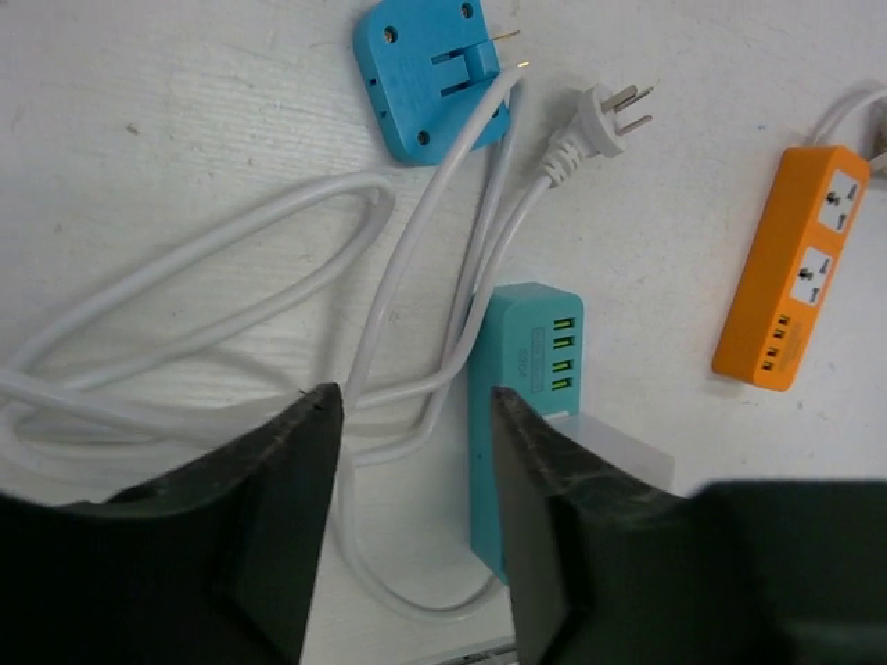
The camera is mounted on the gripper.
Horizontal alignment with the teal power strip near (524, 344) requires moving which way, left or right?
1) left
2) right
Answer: 2
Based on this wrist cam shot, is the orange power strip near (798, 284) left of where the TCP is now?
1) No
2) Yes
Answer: 1
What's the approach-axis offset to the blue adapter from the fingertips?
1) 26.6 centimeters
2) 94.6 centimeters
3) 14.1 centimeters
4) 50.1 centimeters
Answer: 3
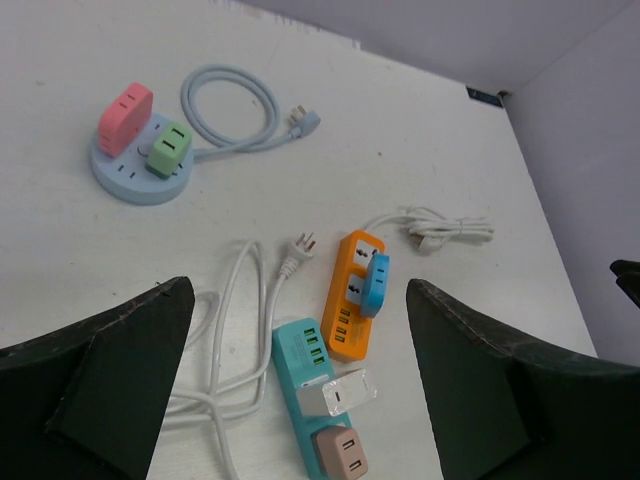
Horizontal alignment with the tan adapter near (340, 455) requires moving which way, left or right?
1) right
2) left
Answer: 1
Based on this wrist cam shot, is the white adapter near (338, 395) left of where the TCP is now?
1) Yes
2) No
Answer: 2
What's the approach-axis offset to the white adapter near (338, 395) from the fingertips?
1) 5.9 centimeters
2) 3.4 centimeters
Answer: 2
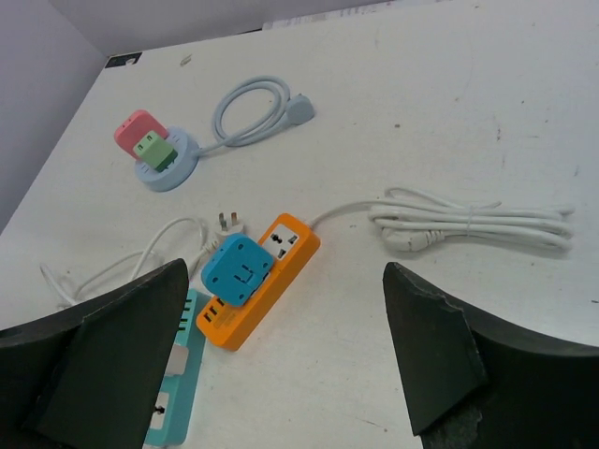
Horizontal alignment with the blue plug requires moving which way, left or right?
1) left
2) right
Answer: 1
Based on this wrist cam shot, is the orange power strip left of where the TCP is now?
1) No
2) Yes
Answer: 2
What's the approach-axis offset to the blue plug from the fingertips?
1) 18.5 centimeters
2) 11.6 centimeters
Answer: 2
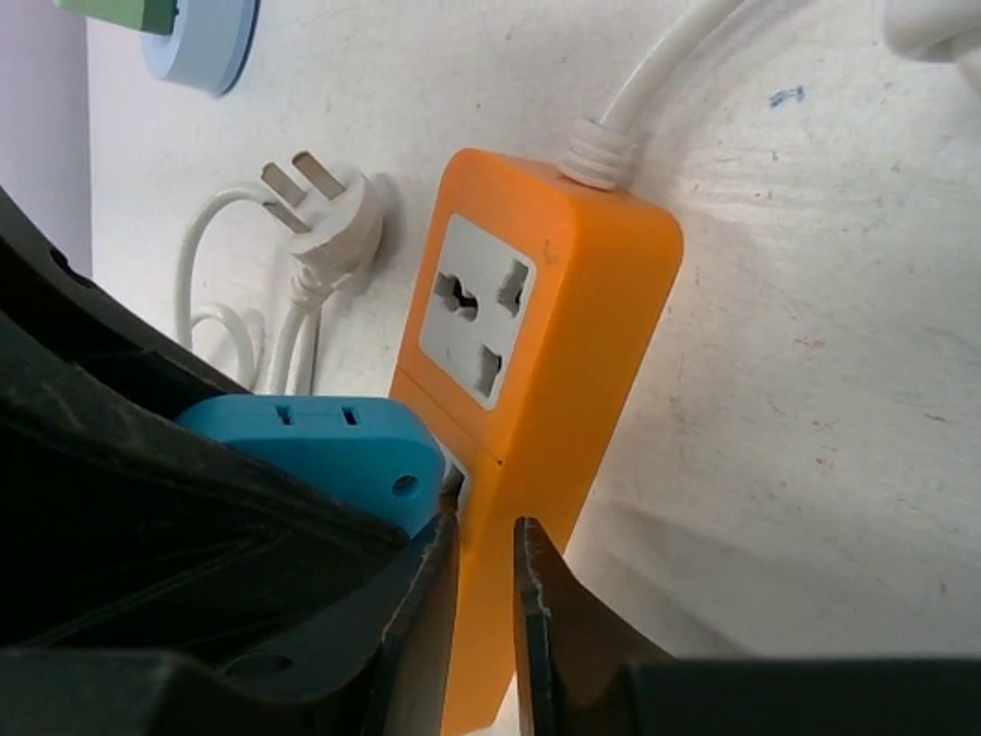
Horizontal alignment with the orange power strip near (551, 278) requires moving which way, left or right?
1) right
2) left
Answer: 1
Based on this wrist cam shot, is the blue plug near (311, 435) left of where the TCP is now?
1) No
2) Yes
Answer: 2
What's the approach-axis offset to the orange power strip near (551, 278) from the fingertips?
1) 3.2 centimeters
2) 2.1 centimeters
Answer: 1
